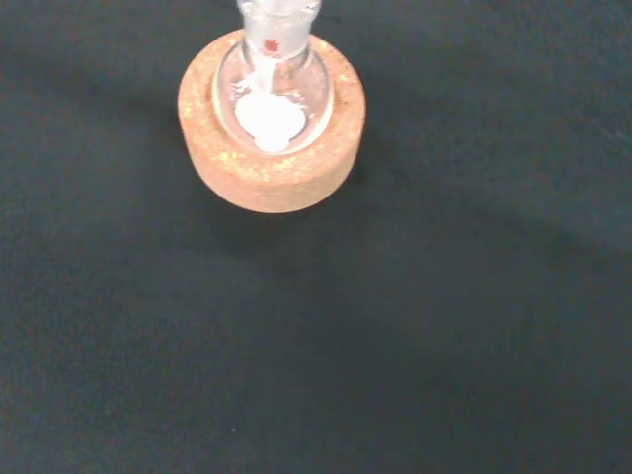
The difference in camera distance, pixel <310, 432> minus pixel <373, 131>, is -0.050 metres.
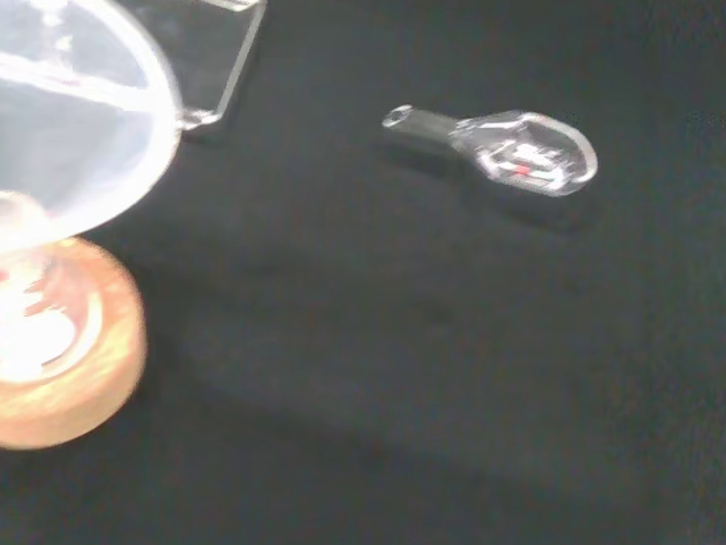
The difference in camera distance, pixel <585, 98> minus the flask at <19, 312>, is 0.190 metres.
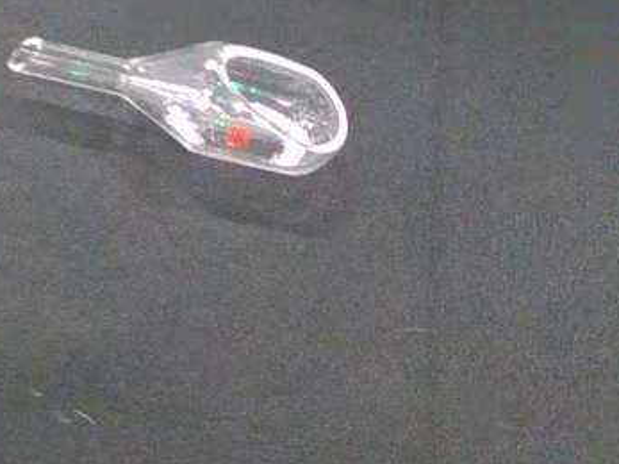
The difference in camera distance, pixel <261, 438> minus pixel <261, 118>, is -0.053 metres.
